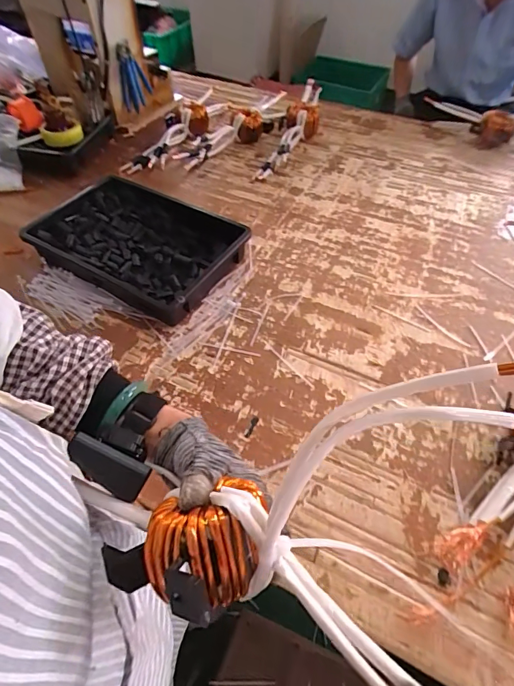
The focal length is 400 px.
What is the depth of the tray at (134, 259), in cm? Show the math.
Endpoints: (31, 222), (202, 300)
Real span ≈ 36.5 cm
Span in the image = √((202 − 31)² + (300 − 222)²) = 188 px
Depth = focal length × real span ÷ span in the image = 400 × 36.5 ÷ 188 = 77.7 cm
